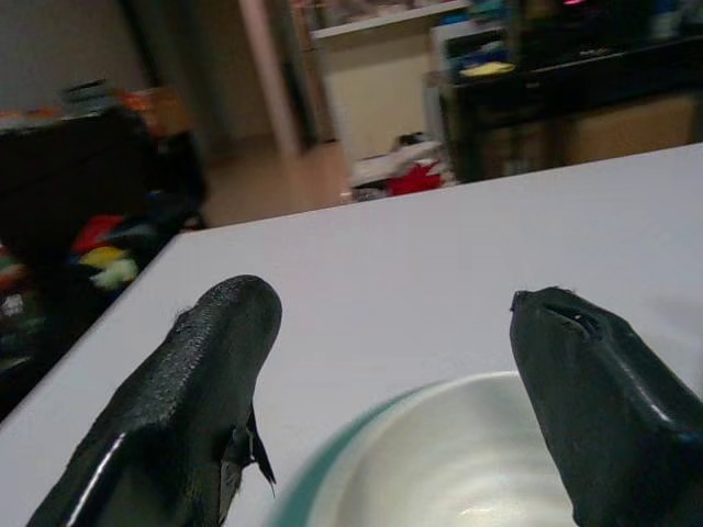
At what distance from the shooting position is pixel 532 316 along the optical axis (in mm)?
90

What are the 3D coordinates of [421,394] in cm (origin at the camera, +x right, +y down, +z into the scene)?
(3.3, 6.7, 23.0)

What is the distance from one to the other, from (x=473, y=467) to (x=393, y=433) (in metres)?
0.043

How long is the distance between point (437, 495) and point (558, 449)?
15.2cm

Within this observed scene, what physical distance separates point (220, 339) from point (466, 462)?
0.620 feet

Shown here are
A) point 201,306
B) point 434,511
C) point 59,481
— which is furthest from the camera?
point 434,511

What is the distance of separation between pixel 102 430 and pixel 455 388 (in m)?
0.197

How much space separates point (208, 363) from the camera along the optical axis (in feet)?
0.220

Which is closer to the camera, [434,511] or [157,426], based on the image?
[157,426]

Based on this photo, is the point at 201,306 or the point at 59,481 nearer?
the point at 59,481

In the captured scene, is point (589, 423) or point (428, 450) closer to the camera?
point (589, 423)

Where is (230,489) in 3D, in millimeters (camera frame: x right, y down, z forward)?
(-21, 38, 75)

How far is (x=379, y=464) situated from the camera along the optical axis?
0.214 meters

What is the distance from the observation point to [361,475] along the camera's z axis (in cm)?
20.7

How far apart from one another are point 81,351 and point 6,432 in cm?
10.5

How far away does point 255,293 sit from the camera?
0.094m

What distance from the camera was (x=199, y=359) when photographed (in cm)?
6.7

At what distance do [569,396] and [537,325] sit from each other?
0.57 inches

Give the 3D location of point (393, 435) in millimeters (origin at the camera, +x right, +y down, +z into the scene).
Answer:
(18, 85, 222)

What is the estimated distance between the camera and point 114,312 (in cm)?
54.0

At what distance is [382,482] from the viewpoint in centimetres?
21.1

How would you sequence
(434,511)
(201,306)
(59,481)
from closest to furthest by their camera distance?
(59,481) < (201,306) < (434,511)

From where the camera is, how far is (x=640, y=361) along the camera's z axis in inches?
2.62
